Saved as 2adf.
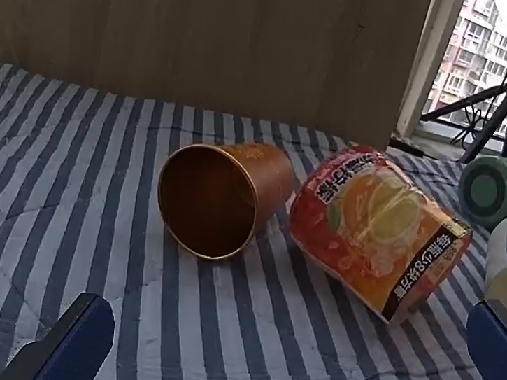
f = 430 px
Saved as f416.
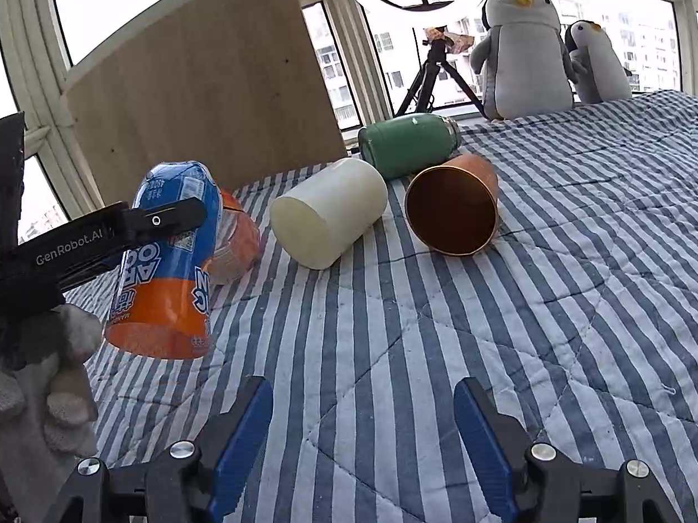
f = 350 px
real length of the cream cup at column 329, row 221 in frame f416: 110 millimeters.
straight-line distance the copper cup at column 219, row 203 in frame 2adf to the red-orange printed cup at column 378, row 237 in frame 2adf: 121 millimeters.
